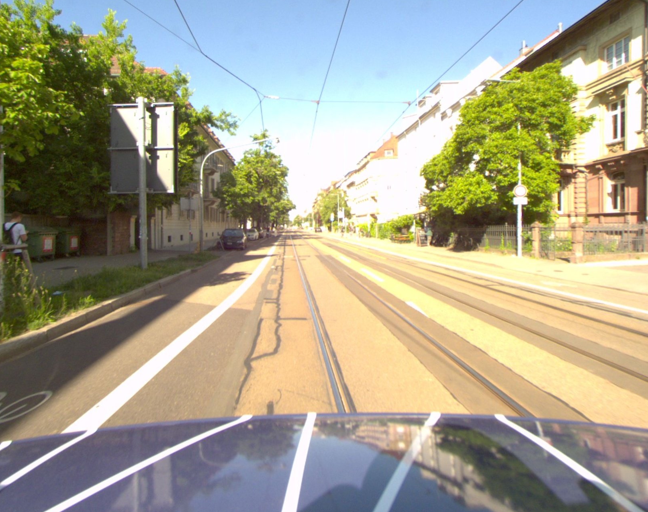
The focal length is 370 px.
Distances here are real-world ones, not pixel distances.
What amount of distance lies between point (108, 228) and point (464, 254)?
19.9 m

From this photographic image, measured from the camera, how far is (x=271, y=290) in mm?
9405

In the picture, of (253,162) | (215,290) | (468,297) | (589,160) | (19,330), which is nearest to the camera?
(19,330)

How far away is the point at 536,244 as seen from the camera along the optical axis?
17272 millimetres

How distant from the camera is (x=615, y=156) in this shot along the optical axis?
1991 cm

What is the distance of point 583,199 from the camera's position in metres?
21.7

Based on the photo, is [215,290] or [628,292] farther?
[628,292]

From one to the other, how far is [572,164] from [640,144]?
4196 millimetres

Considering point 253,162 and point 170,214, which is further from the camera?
point 253,162

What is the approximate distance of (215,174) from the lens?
39.4 m

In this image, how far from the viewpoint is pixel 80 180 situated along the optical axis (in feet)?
53.2

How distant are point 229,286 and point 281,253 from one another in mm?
11723

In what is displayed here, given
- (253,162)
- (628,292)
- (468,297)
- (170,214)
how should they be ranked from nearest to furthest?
(468,297) < (628,292) < (170,214) < (253,162)

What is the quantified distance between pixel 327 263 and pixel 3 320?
12.7 metres

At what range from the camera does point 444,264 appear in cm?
1818

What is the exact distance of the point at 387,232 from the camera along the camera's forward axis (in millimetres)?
44868

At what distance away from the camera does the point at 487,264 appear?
17.6 m

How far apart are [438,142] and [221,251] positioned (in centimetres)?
2972

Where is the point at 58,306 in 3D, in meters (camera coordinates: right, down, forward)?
(-4.97, 0.92, 6.73)

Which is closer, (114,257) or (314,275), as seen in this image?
(314,275)

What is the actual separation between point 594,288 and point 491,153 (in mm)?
8600

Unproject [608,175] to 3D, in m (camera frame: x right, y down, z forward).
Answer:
(15.53, -4.45, 20.35)

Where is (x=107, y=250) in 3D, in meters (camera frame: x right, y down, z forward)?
(-10.77, -0.29, 17.72)
